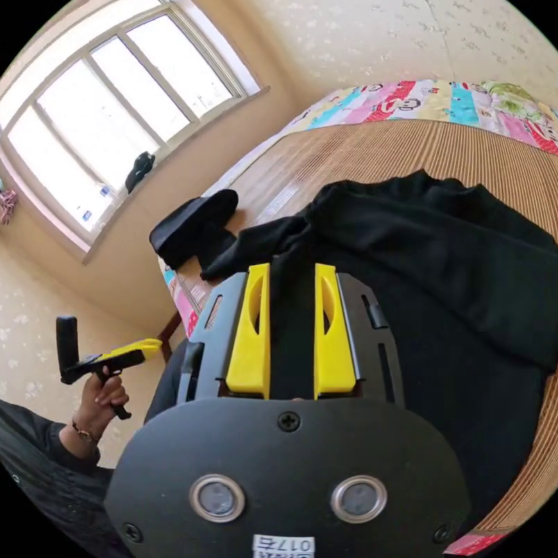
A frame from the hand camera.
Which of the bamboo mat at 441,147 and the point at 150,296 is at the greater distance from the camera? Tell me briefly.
It would be the point at 150,296.
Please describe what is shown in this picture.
A gripper with yellow jaws is held over a black long-sleeved garment spread on a bed, while a hand holds another yellow and black device at the left near a window.
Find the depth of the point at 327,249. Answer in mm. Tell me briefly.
I'd say 298 millimetres.
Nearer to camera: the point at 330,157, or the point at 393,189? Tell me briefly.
The point at 393,189 sits closer.
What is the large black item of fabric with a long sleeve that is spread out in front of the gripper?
It is a black long-sleeved garment.
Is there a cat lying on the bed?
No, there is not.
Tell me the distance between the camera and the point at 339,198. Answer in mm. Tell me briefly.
I'd say 303 millimetres.
